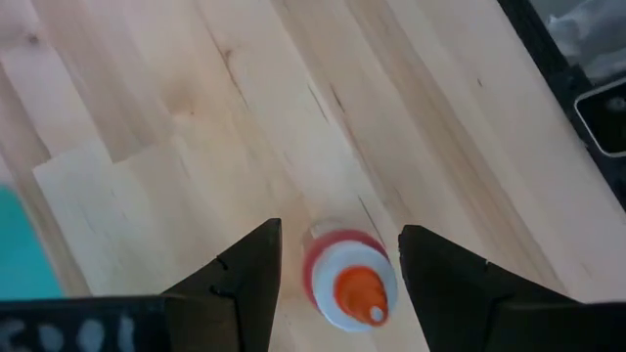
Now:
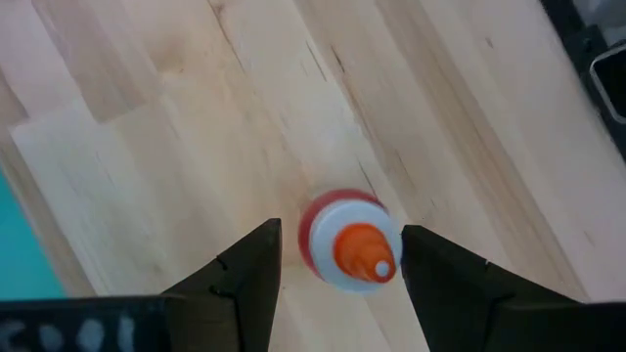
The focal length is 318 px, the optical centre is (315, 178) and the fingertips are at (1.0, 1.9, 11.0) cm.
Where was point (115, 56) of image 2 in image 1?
[131, 100]
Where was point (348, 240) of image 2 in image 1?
[348, 282]
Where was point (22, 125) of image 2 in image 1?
[44, 164]
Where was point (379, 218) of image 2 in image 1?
[377, 262]
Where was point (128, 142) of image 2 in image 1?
[141, 180]
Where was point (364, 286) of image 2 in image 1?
[360, 327]
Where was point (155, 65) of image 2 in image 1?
[167, 107]
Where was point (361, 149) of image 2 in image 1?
[360, 184]
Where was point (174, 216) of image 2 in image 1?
[183, 248]
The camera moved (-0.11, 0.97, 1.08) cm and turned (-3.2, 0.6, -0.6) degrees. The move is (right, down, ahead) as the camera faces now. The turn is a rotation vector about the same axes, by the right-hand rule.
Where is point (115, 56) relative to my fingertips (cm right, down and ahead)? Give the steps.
Match in image 1: (131, 100)
Lens distortion: small
Corrected for the turn = (131, 100) rotated by (3.2, -0.6, 0.6) degrees = (125, 78)
Parallax in y = 78 − 56 = 22 px
Pixels from centre = 78 − 178 = -100 px
Depth = (focal length × move down − pixels from centre × move ahead) ÷ parallax = (318 × 0.97 − (-100) × 1.08) ÷ 22 = (308.46 − (-108)) ÷ 22 = 416.46 ÷ 22 = 18.9 cm
Right of the camera ≈ -12.0 cm
Down from the camera ≈ -7.4 cm
From the fingertips = (right, down, depth) − fingertips = (-12.0, -7.4, 18.9) − (1.0, 1.9, 11.0) = (-13.0, -9.3, 7.9) cm
Would the fingertips close on that exact spot? no
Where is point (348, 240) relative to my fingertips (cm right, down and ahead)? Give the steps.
Match in image 1: (348, 282)
Lens distortion: small
Corrected for the turn = (348, 282) rotated by (3.2, -0.6, 0.6) degrees = (343, 263)
Parallax in y = 263 − 240 = 23 px
Pixels from centre = 263 − 178 = 85 px
Depth = (focal length × move down − pixels from centre × move ahead) ÷ parallax = (318 × 0.97 − 85 × 1.08) ÷ 23 = (308.46 − 91.8) ÷ 23 = 216.66 ÷ 23 = 9.4 cm
Right of the camera = (x − centre x) × depth ÷ focal length = (348 − 315) × 9.4 ÷ 318 = 1.0 cm
Down from the camera = (y − centre y) × depth ÷ focal length = (240 − 178) × 9.4 ÷ 318 = 1.8 cm
From the fingertips = (right, down, depth) − fingertips = (1.0, 1.8, 9.4) − (1.0, 1.9, 11.0) = (0.0, -0.1, -1.6) cm
Would the fingertips close on that exact spot? yes
